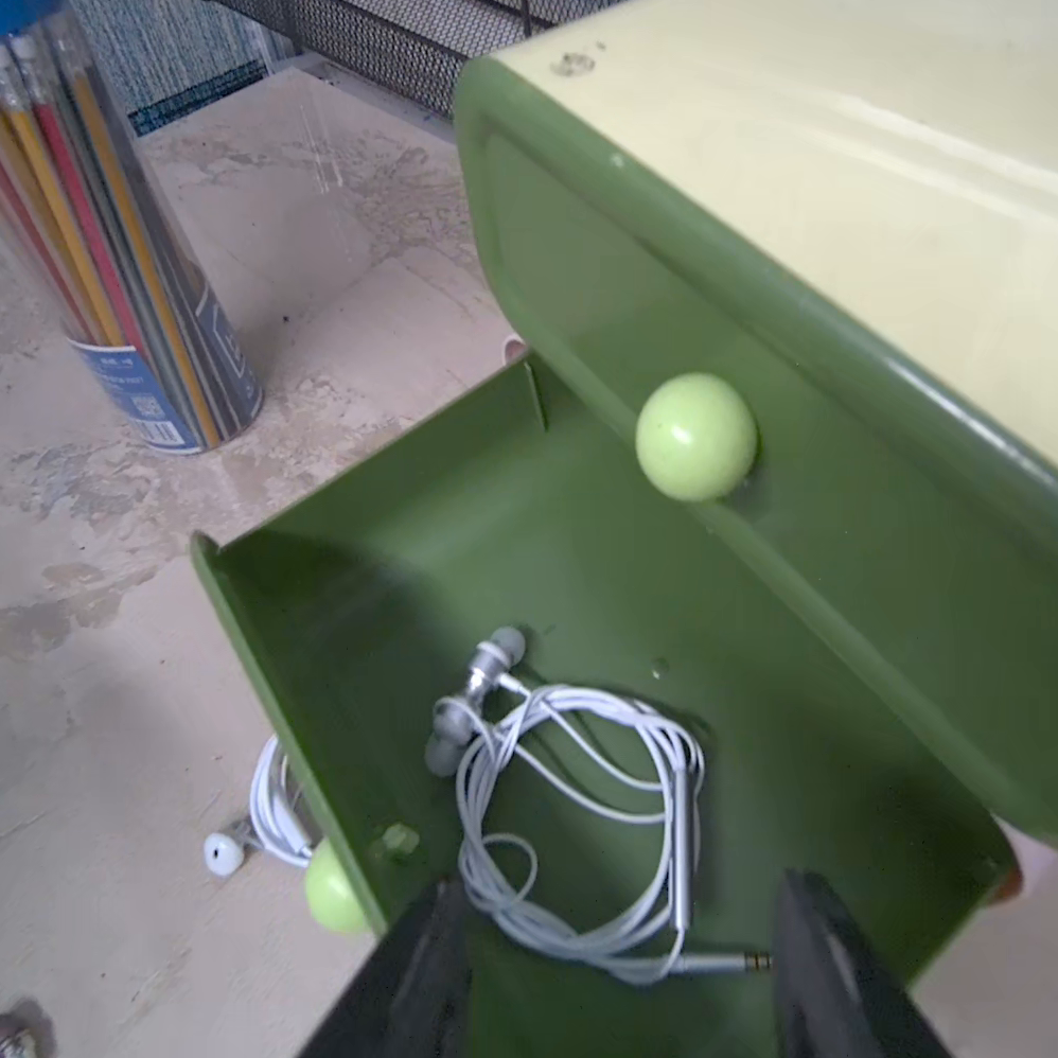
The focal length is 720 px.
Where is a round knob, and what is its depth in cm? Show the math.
Position in the image: (693, 431)
Endpoints: (635, 437), (757, 437)
Size in the image = 757 − 635 = 122 px
Physical size ≈ 2.4 cm
Depth = focal length × physical size / size in the image = 720 × 2.4 / 122 = 14.2 cm
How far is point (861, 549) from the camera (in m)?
0.134
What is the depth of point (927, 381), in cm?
10.5
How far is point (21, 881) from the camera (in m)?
0.273
